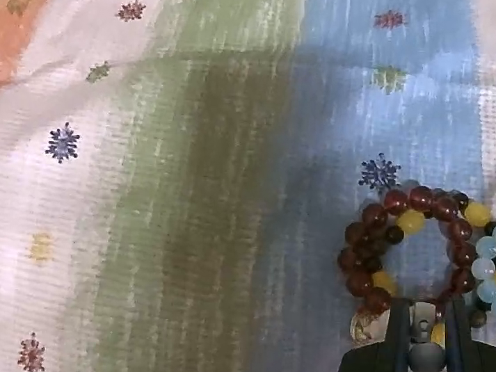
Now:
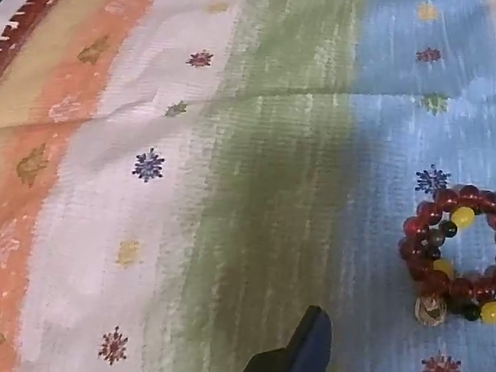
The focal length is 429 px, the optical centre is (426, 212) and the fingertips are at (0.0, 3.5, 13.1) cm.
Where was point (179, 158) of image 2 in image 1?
[95, 135]
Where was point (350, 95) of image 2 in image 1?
[292, 63]
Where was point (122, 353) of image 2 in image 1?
[40, 364]
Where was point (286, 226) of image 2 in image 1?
[208, 223]
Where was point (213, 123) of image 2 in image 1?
[135, 92]
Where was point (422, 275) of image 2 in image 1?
[361, 291]
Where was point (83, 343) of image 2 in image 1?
[1, 351]
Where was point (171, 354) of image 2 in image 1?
[88, 371]
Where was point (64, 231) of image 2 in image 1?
out of view
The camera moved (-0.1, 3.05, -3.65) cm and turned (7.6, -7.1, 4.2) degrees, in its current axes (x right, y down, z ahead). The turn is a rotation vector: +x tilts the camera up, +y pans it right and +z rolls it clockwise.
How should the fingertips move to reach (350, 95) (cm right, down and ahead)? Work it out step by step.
Match in image 1: (292, 63)
Lens distortion: too large to triangulate
Depth by eye ≈ 28.6 cm
Right of the camera ≈ -5.2 cm
Down from the camera ≈ -8.1 cm
From the fingertips = (right, down, depth) − fingertips = (-5.2, -8.1, 28.6) − (0.0, 3.5, 13.1) = (-5.2, -11.6, 15.5) cm
Between the fingers? no
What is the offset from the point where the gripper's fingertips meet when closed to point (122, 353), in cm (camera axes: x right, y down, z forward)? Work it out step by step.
Match in image 1: (40, 364)
Lens distortion: too large to triangulate
Depth by eye ≈ 18.3 cm
Right of the camera ≈ -16.8 cm
Down from the camera ≈ 7.8 cm
From the fingertips = (right, down, depth) − fingertips = (-16.8, 7.8, 18.3) − (0.0, 3.5, 13.1) = (-16.8, 4.3, 5.2) cm
Between the fingers? no
